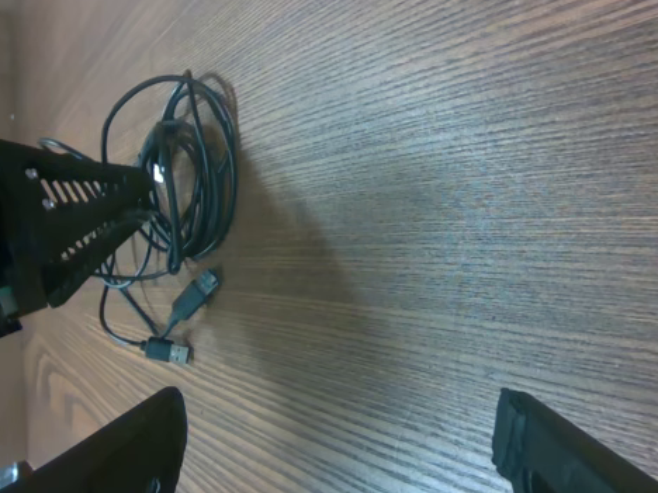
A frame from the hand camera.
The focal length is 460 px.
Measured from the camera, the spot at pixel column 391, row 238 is 7 inches away.
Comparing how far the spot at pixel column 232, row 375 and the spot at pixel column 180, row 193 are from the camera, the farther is the spot at pixel column 180, row 193.
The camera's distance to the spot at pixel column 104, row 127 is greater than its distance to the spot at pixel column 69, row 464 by 14 inches.
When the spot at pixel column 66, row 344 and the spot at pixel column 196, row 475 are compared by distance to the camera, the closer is the spot at pixel column 196, row 475.
